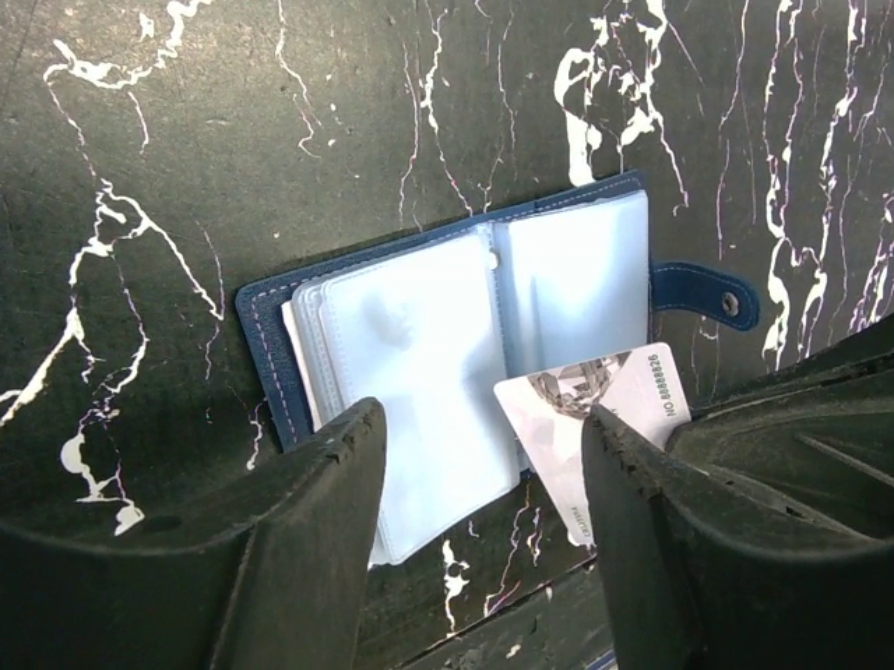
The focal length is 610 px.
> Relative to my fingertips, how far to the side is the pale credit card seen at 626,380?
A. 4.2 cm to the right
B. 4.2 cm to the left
A
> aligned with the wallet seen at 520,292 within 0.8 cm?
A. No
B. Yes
A
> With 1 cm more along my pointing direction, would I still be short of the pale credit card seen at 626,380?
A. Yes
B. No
A
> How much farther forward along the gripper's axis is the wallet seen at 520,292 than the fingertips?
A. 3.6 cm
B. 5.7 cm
B
